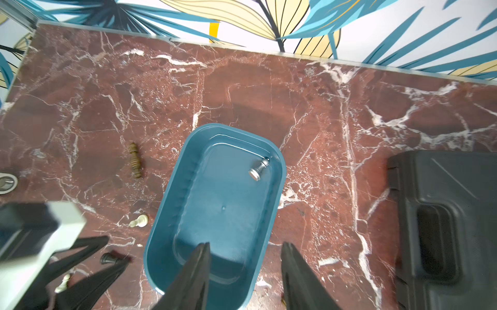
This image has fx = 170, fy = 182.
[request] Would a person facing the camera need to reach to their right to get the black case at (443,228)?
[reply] no
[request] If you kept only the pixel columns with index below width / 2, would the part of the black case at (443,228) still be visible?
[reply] no
